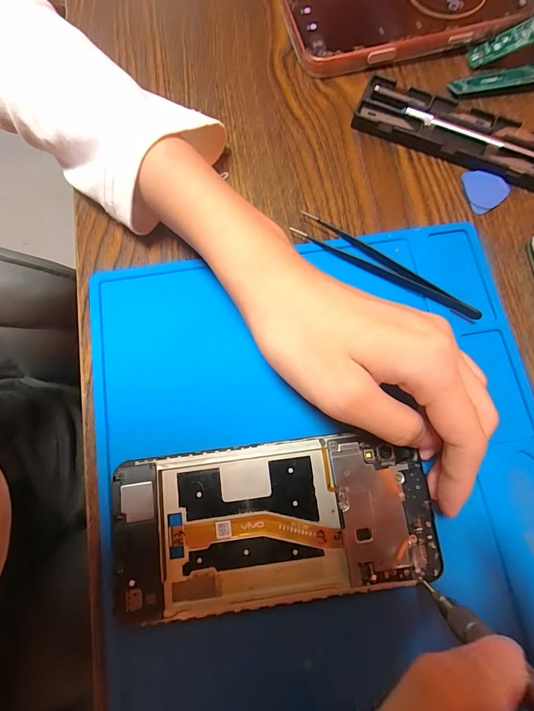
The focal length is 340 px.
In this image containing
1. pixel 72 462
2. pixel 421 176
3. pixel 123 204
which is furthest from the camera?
pixel 72 462

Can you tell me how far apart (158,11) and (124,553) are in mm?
354

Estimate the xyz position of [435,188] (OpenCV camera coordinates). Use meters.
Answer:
(0.107, -0.106, 0.217)

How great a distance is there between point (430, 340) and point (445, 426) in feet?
0.115

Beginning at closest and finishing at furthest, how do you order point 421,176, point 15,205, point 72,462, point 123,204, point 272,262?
point 272,262 < point 123,204 < point 421,176 < point 72,462 < point 15,205

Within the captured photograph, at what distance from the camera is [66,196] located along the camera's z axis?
1171 mm

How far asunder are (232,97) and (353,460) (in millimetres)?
245

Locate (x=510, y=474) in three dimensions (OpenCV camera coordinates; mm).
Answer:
(125, 61, 175)

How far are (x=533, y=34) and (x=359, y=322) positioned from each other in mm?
260

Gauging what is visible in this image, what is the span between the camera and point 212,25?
24.5cm

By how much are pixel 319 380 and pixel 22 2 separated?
0.254 m

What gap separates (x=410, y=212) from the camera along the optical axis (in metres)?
0.214

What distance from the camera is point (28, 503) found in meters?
0.359

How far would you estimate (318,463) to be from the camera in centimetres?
17.2

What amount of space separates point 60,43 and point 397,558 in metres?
0.315

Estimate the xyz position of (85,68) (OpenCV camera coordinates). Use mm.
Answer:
(-98, -155, 185)

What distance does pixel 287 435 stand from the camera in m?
0.176

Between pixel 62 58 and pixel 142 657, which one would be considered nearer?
pixel 142 657

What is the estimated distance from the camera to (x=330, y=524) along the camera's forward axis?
16.4 centimetres

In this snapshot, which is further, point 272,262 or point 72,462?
point 72,462

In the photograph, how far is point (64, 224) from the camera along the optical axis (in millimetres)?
1249

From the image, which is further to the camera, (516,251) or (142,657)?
(516,251)

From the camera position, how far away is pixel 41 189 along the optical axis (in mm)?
1155
